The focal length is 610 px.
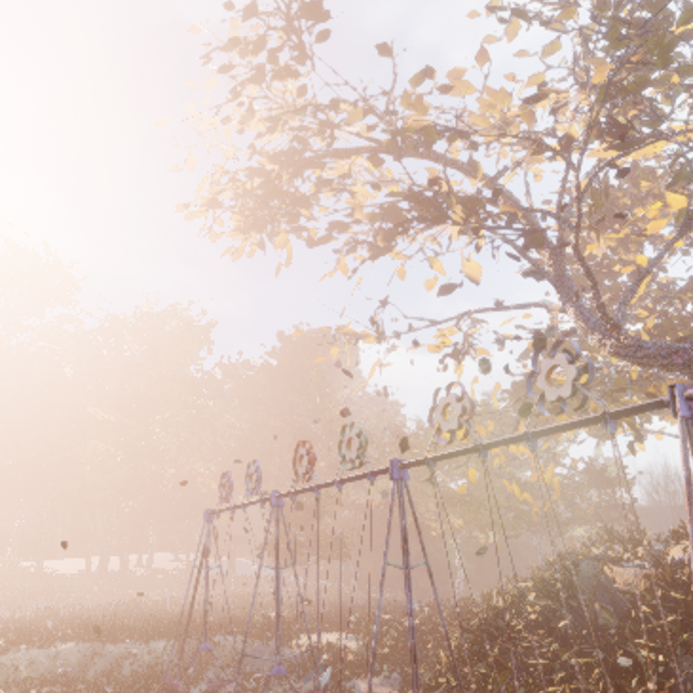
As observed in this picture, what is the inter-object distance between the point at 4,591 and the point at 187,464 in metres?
25.2

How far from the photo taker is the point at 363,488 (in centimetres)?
6470

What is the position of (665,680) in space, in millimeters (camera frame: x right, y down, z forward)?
(6737, 7155, 14078)

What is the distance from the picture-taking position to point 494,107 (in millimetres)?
22170

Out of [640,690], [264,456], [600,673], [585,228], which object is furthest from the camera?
[264,456]

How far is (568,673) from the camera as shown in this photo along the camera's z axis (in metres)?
14.9

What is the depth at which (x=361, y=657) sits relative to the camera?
82.3ft

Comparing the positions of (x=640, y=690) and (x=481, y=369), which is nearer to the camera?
(x=481, y=369)

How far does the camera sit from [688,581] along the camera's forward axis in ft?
53.1

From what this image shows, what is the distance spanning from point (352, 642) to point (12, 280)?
61705 mm

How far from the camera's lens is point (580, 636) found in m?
15.9

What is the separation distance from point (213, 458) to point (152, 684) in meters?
52.5

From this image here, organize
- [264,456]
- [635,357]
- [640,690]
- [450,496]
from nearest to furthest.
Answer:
1. [640,690]
2. [635,357]
3. [450,496]
4. [264,456]

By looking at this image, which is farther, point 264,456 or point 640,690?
point 264,456

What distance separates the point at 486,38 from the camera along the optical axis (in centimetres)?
1853

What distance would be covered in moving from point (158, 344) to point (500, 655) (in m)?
63.9

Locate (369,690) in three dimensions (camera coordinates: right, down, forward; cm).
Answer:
(32, 605, 1100)

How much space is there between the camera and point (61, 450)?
6530 cm

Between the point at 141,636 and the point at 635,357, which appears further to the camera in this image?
the point at 141,636

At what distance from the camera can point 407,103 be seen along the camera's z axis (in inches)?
837

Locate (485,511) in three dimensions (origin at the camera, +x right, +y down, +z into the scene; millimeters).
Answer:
(11675, 14283, 55017)

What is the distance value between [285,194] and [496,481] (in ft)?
134

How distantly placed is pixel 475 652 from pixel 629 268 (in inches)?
794
